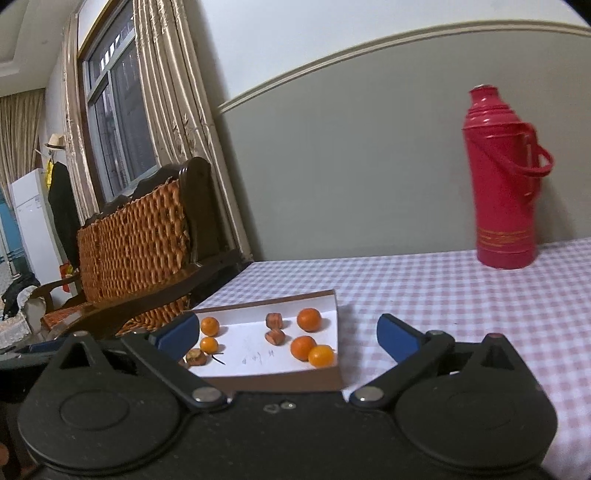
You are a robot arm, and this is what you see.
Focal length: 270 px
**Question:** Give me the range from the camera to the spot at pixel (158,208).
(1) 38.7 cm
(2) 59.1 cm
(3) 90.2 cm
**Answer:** 3

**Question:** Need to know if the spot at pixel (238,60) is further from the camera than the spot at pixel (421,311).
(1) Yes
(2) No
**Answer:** 1

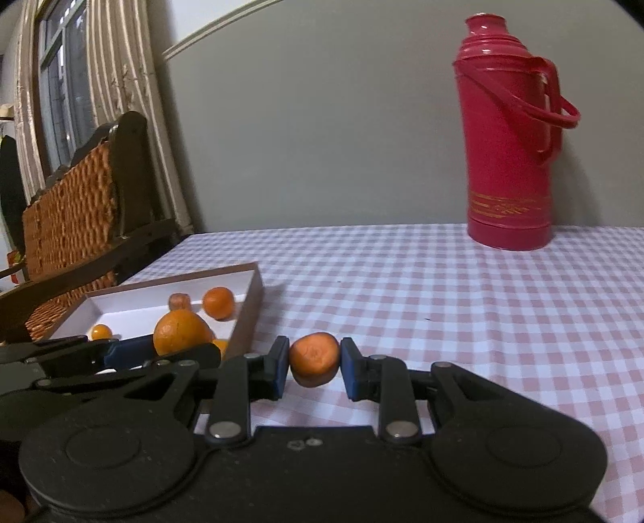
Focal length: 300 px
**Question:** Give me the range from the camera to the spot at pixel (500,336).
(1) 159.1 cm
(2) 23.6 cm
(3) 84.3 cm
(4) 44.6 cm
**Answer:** 2

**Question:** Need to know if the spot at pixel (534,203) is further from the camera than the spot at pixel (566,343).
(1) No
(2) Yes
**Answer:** 2

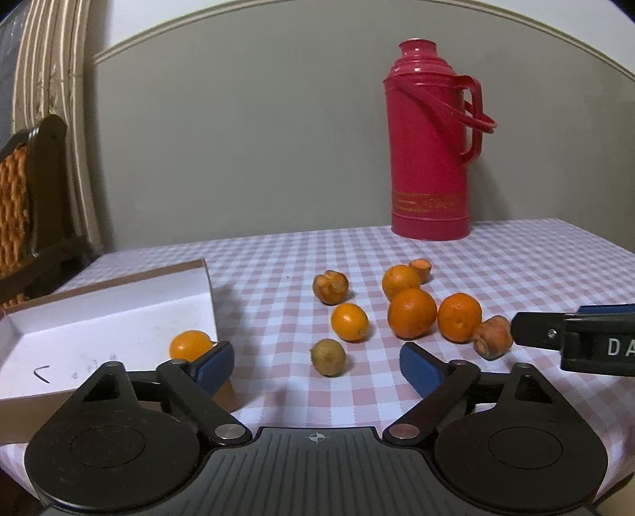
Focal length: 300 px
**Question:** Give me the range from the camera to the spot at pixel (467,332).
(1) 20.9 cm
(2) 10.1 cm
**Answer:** 1

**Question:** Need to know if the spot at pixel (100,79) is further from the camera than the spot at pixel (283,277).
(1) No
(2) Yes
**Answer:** 2

